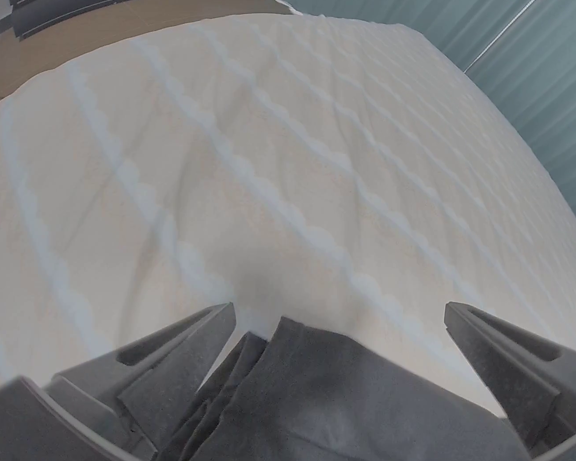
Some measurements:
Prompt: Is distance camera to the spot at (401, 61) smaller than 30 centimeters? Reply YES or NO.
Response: NO

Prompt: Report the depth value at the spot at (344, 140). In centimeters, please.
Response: approximately 23.1 centimeters

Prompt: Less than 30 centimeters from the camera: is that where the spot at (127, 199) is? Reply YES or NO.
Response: YES

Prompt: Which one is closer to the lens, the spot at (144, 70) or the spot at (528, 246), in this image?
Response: the spot at (144, 70)

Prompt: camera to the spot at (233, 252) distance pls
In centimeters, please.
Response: approximately 15.9 centimeters

